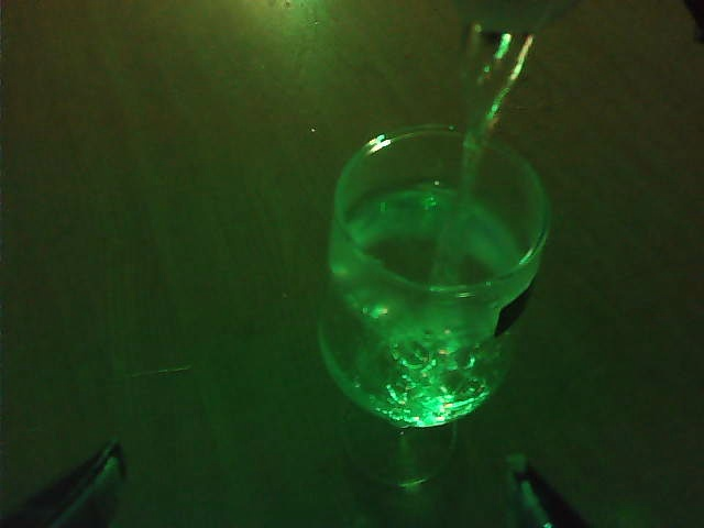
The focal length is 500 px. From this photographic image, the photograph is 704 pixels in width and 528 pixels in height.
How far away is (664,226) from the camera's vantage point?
1.309 feet

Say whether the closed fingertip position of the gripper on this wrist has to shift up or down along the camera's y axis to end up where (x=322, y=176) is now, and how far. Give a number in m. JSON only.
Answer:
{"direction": "up", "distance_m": 0.116}

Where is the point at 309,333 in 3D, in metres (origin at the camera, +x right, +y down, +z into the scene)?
(-0.037, 0.049, 0.358)

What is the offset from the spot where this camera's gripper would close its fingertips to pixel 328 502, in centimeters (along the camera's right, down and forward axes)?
(-1.0, 10.3, 20.4)

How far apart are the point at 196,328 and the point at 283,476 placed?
0.406 ft

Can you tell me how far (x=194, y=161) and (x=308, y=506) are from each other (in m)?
0.308

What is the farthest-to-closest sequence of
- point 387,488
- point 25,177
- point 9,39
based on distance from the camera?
1. point 9,39
2. point 25,177
3. point 387,488

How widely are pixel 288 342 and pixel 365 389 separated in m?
0.183

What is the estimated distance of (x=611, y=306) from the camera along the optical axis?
363 mm

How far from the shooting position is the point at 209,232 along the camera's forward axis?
0.409 m

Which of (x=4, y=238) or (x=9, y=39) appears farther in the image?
(x=9, y=39)

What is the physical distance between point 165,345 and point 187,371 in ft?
0.089

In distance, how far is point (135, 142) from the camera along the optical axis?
469 millimetres

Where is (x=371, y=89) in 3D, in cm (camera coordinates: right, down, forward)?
(1.0, -17.5, 49.8)

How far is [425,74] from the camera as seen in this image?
508 mm

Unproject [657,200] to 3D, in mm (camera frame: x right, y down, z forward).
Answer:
(243, -53, 413)

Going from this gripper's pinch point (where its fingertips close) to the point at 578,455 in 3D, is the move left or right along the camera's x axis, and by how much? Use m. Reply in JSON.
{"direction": "right", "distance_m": 0.143}

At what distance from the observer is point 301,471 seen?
1.014 feet

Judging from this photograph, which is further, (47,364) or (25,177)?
(25,177)

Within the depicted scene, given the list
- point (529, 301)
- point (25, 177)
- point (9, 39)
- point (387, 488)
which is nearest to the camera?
point (387, 488)

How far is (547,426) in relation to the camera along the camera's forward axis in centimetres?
31.9

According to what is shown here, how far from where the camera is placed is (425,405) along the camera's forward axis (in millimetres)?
172

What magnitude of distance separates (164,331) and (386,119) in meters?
0.274

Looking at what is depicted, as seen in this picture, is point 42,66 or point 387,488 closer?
point 387,488

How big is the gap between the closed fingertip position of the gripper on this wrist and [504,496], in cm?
24.3

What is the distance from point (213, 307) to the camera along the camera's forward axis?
37.2 cm

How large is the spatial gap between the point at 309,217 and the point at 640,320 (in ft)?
0.855
